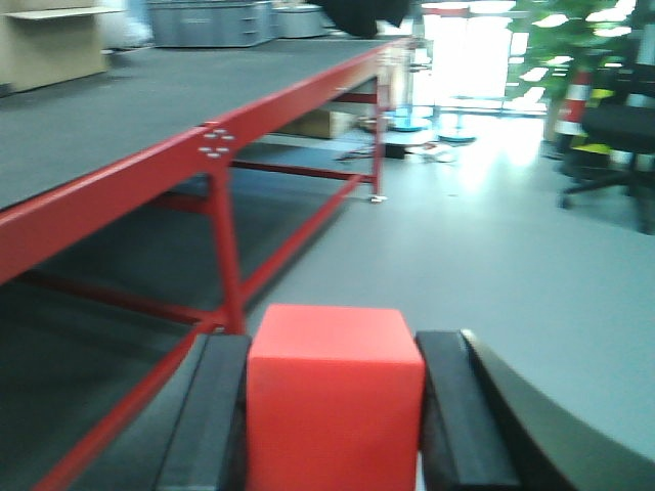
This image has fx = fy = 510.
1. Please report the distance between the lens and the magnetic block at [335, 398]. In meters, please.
0.095
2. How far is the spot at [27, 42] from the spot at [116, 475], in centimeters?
196.4
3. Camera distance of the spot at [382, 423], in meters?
0.097
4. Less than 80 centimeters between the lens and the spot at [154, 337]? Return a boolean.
false
